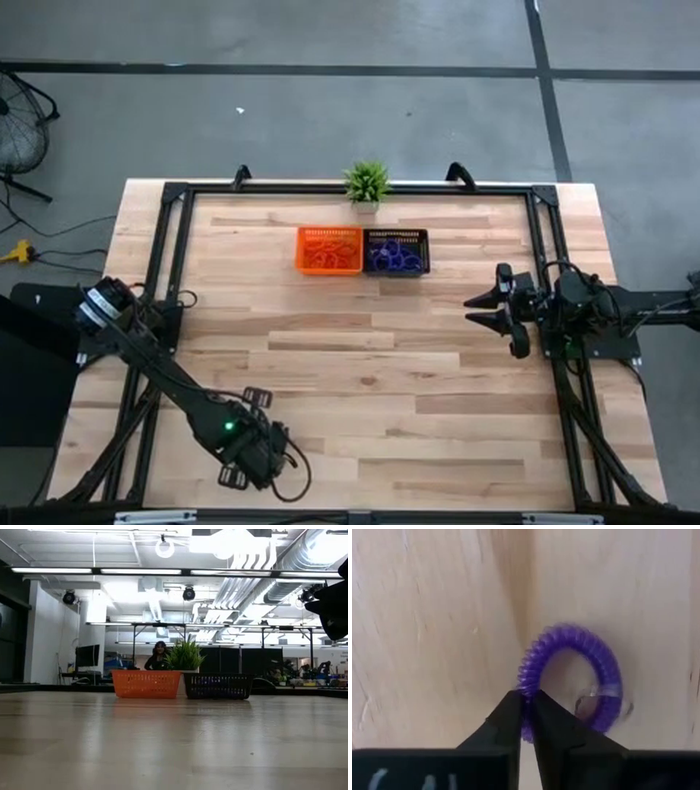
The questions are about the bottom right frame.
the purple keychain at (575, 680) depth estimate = 3.7 in
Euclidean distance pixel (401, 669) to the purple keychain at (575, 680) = 2.7 in
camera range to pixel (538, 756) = 3.5 in
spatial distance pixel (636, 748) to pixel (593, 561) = 3.0 in
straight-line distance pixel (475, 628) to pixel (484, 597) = 0.4 in
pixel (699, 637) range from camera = 3.4 in
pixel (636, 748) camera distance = 3.9 in
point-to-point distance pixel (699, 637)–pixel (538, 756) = 2.8 in
